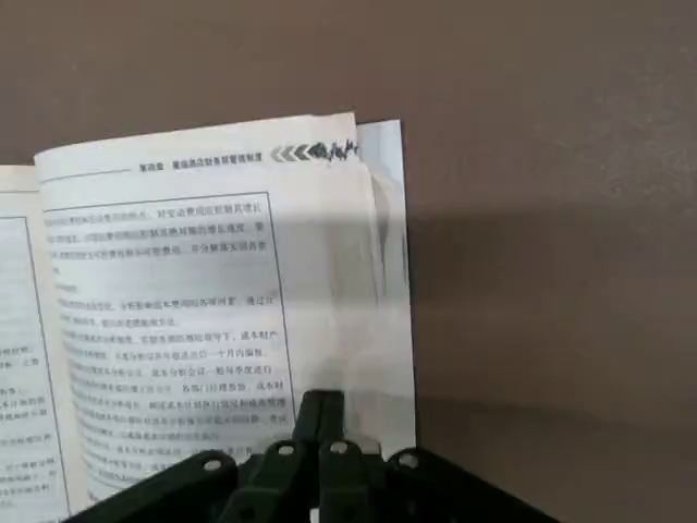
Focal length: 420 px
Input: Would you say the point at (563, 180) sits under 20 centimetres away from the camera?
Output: yes
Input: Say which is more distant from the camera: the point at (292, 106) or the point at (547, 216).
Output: the point at (292, 106)
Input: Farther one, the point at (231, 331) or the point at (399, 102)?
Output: the point at (231, 331)
